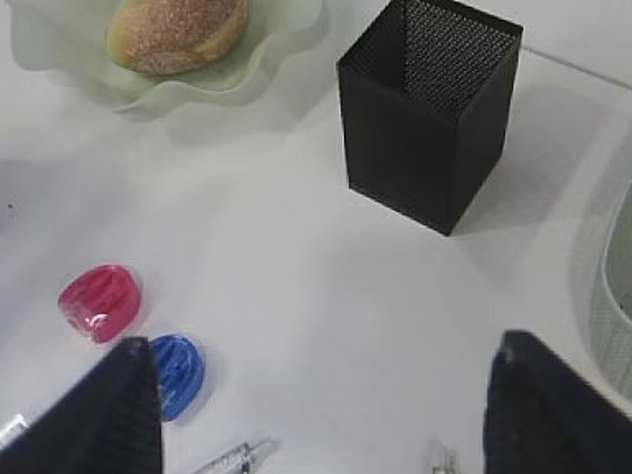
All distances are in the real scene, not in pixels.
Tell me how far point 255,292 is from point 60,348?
0.113m

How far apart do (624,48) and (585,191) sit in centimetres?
12.5

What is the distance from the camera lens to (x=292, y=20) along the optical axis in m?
0.539

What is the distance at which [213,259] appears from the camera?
18.96 inches

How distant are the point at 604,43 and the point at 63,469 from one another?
535mm

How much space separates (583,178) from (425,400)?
17.3 cm

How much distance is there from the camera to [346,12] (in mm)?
584

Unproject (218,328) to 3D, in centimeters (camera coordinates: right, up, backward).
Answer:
(-5.5, -5.1, -45.7)

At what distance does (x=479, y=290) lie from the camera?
45.5 cm

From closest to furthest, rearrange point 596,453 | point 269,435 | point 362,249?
point 596,453 → point 269,435 → point 362,249

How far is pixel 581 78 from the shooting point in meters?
0.530

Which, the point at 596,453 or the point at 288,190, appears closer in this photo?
the point at 596,453

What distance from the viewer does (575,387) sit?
3.95 inches

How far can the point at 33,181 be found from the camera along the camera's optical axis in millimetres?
525

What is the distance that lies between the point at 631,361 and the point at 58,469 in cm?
32.7

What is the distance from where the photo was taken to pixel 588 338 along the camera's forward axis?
0.434 metres

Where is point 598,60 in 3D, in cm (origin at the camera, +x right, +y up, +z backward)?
(19.0, 11.9, -53.8)

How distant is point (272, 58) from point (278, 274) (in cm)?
15.5

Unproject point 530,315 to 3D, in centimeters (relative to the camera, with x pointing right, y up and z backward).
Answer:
(11.7, -4.3, -44.4)

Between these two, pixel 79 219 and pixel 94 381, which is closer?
pixel 94 381

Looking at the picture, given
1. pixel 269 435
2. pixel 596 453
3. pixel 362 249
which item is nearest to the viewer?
pixel 596 453

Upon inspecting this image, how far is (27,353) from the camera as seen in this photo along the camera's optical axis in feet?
1.507

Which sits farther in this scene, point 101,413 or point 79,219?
point 79,219
